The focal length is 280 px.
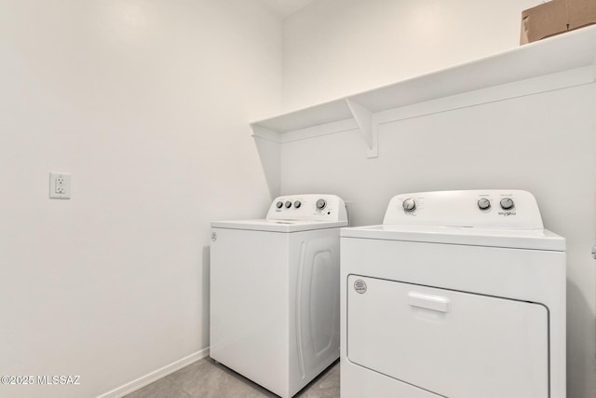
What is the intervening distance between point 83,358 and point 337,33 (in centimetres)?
240

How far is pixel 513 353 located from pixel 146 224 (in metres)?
1.58

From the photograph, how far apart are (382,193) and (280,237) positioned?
2.53ft

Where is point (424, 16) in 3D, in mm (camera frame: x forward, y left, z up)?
(1617, -734, 1061)

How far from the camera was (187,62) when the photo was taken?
5.41ft

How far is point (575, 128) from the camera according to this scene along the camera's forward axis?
3.97ft

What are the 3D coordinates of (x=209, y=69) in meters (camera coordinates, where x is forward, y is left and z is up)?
(1.77, 0.56, 0.82)

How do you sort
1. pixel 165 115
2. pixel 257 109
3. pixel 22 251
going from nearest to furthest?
pixel 22 251 → pixel 165 115 → pixel 257 109

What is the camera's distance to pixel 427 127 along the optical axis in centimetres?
158

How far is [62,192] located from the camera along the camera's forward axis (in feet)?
3.84

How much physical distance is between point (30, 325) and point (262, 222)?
3.46 ft

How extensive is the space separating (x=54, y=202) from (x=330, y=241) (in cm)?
127

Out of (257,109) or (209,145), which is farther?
(257,109)

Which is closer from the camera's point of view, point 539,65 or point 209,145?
point 539,65

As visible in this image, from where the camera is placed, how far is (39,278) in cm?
112

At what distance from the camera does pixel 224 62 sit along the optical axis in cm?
187

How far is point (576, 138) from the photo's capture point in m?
1.21

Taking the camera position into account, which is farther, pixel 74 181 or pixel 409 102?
pixel 409 102

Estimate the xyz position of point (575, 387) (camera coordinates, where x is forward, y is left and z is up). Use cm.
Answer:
(118, -118, -80)

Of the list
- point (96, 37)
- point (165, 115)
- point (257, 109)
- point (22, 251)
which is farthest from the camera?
point (257, 109)

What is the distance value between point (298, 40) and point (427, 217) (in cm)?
175

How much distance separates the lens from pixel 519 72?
1.25 metres

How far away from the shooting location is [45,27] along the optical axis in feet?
3.73
